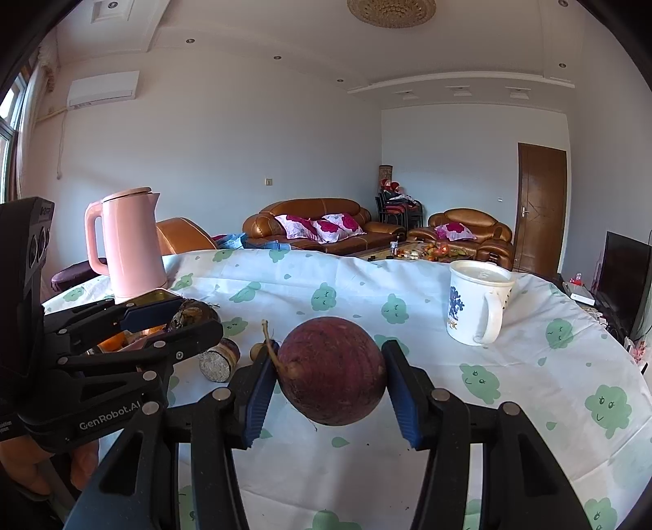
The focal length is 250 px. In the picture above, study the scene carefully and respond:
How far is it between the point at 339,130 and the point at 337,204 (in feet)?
4.235

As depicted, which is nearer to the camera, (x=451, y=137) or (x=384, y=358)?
(x=384, y=358)

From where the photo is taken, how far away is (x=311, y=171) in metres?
3.290

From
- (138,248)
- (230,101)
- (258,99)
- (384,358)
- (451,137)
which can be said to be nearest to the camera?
(384,358)

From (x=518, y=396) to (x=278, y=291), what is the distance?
40.0cm

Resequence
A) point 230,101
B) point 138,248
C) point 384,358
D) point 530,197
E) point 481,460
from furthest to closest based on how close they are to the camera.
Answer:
1. point 530,197
2. point 230,101
3. point 138,248
4. point 481,460
5. point 384,358

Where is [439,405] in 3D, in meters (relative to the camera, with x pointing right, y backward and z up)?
(0.035, -0.066, -0.039)

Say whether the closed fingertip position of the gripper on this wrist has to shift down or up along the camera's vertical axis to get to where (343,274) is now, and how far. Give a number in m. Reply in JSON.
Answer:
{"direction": "up", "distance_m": 0.048}

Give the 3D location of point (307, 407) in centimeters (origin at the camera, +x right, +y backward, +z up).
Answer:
(-0.8, -8.8, -4.9)

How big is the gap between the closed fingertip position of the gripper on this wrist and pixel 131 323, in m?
0.142

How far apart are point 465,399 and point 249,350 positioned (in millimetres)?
249

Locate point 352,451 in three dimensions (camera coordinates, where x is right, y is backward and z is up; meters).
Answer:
(0.018, -0.160, -0.131)

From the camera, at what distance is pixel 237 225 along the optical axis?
2723mm

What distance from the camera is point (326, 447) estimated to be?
0.537 feet

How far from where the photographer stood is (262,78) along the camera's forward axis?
2.338m

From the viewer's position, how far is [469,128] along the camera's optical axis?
3105mm

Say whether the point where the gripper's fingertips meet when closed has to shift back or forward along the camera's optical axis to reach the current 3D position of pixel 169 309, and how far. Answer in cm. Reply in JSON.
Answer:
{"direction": "forward", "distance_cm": 3.1}

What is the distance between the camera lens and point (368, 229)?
349.0 centimetres

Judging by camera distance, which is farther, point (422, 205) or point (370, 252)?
point (422, 205)

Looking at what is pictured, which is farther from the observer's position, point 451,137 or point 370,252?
point 451,137

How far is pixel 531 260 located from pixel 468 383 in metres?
4.170

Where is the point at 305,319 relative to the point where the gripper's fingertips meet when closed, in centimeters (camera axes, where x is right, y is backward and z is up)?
(-3.5, -22.9, -1.9)

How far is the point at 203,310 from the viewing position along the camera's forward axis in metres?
0.156

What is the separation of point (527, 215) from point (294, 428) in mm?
4310

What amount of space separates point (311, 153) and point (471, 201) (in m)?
2.631

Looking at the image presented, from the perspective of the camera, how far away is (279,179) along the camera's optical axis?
2979mm

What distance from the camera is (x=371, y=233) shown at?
3.360 meters
